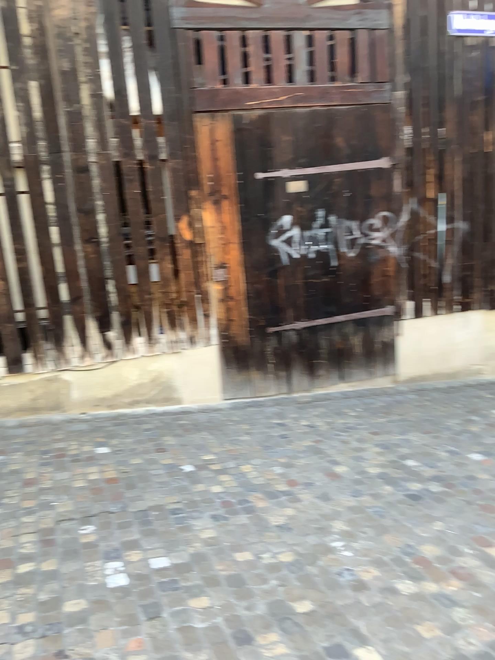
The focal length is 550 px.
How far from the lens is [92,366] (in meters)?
4.68

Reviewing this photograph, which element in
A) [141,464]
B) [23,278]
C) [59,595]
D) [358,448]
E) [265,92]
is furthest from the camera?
[265,92]

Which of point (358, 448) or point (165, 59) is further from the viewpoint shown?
point (165, 59)

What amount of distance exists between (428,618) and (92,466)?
7.50 ft

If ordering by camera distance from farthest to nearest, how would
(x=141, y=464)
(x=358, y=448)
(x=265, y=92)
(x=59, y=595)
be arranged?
(x=265, y=92) → (x=358, y=448) → (x=141, y=464) → (x=59, y=595)

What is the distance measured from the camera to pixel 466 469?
369 cm

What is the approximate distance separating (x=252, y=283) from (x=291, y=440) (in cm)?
150

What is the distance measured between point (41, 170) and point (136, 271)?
42.1 inches

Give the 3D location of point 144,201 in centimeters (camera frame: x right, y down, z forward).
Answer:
(-86, -105, 456)

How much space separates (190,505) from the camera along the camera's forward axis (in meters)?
3.19

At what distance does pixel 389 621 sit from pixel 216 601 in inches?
28.5

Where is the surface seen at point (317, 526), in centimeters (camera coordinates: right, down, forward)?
(37, 108, 300)

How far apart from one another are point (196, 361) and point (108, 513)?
2.03m

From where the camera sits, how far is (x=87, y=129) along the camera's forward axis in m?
4.33

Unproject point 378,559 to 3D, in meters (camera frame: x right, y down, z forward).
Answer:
(0.64, 1.13, 2.69)

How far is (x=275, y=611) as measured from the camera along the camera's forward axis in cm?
231

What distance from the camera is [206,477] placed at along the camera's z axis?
11.7ft

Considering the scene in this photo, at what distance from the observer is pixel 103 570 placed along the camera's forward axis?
8.40ft

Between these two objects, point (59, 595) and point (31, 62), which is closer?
point (59, 595)

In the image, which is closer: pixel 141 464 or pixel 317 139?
pixel 141 464

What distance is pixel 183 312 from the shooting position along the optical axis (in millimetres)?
4820

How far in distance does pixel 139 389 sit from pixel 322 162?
102 inches

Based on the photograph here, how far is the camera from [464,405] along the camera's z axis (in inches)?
195
